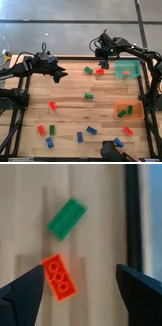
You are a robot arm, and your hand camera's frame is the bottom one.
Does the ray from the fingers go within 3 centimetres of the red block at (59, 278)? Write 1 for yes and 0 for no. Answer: 0
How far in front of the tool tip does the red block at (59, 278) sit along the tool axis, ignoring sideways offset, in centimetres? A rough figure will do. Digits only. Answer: 9
